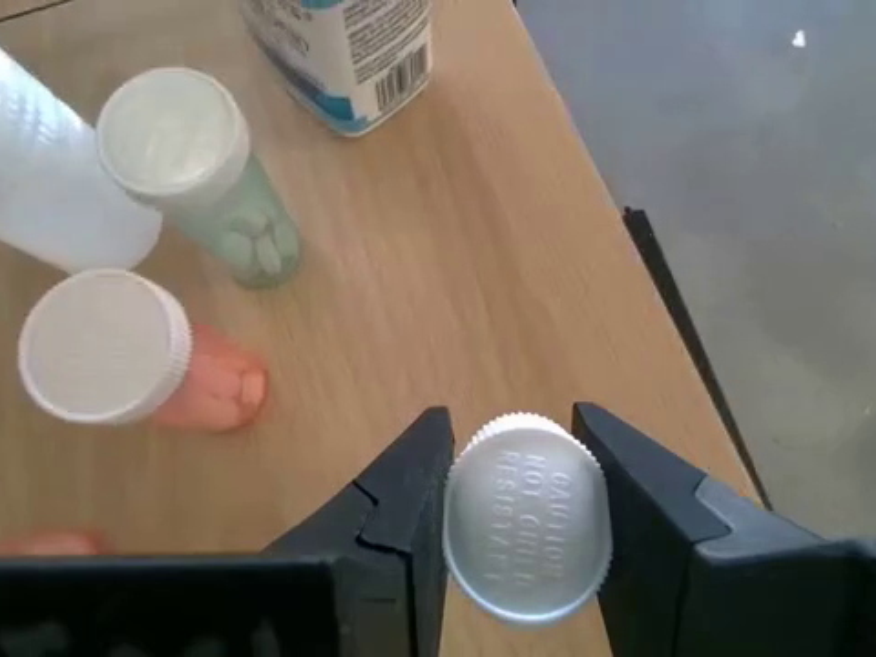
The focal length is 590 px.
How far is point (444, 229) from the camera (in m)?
0.17
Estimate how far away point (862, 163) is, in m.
1.32
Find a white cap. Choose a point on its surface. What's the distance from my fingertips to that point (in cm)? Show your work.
Where the fingertips would meet: pixel (517, 429), depth ≈ 10.9 cm
White cap: pixel (104, 345), depth ≈ 9.8 cm
Ahead = object depth − fingertip depth = 9.8 − 10.9 = -1.1 cm
Right of the fingertips ≈ -7.0 cm
Down from the fingertips ≈ -1.6 cm
Distance = √(ahead² + right² + down²) = √((-1.1)² + (-7.0)² + (-1.6)²) = 7.3 cm
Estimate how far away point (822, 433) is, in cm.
118.1
